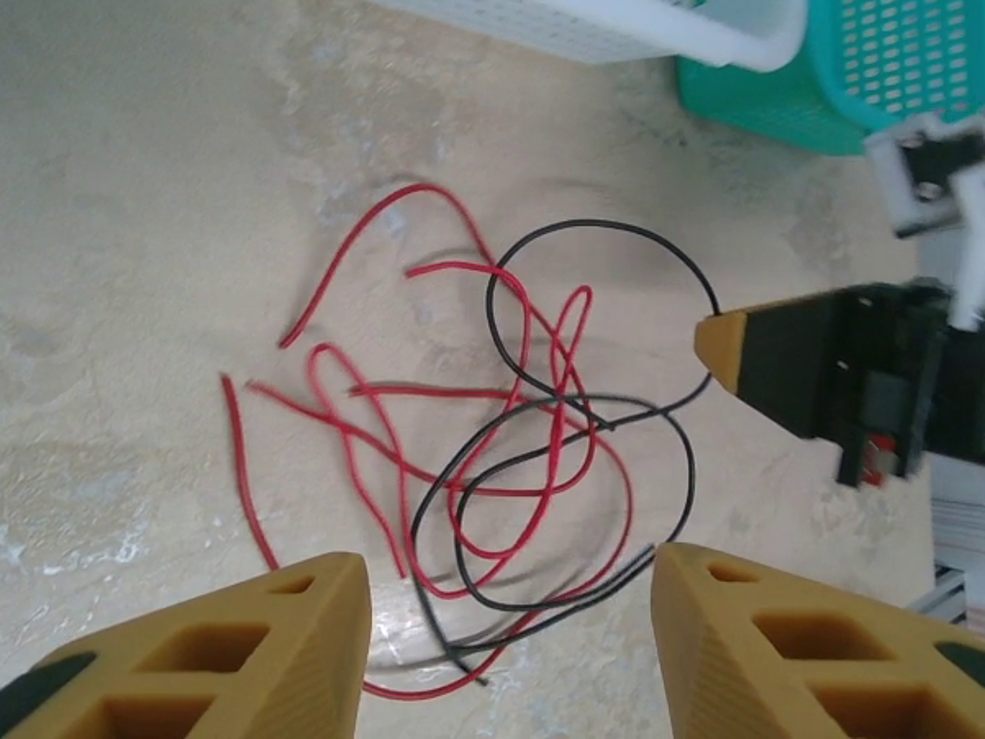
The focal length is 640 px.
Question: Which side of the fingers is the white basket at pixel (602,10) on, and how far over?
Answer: right by 3.3 centimetres

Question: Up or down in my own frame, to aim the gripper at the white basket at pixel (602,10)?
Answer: up

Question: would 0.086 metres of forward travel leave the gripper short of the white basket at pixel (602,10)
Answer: yes

